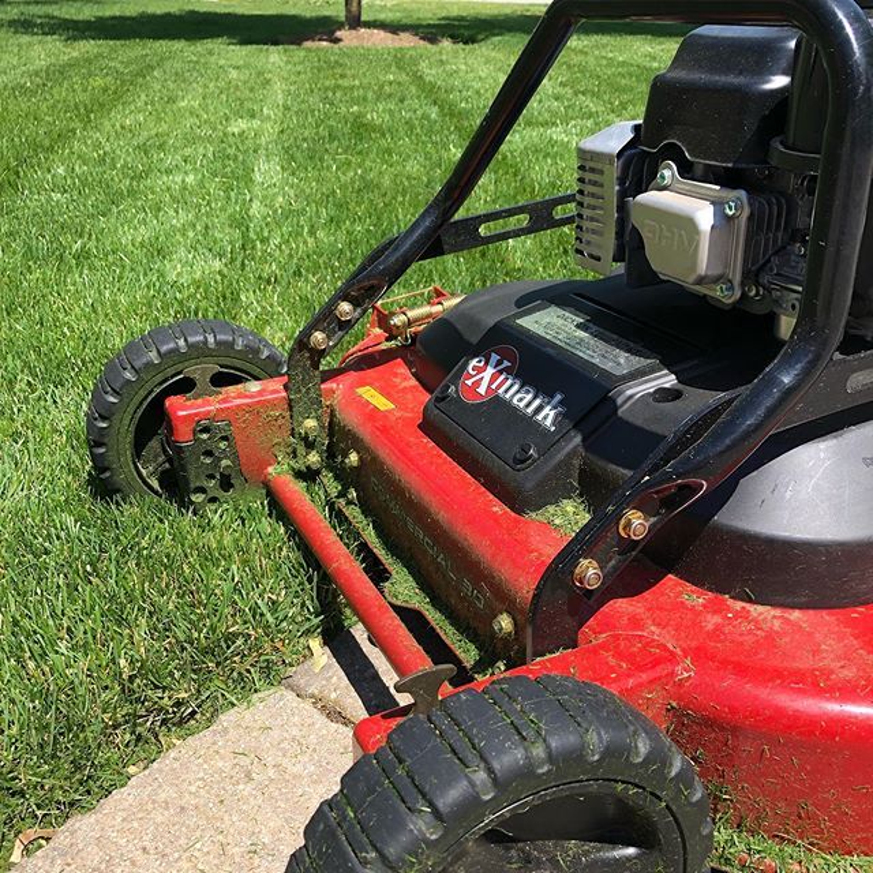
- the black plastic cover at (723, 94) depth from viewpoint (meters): 1.3
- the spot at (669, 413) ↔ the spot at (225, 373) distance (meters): 0.6
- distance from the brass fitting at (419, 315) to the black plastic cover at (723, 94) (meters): 0.5
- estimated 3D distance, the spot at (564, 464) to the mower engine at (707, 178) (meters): 0.3
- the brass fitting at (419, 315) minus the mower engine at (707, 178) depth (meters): 0.4
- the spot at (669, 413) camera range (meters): 1.4
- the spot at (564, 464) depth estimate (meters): 1.4
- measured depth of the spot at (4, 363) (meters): 2.2
